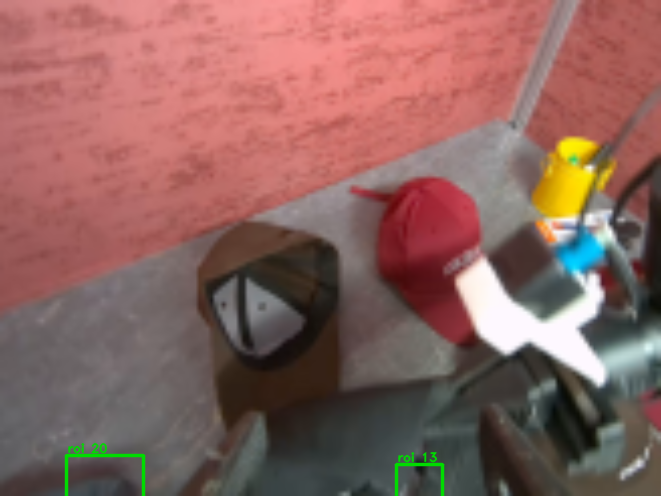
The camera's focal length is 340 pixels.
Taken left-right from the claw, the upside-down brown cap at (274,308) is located 0.144 m to the left.
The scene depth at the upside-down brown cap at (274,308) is 0.504 m.
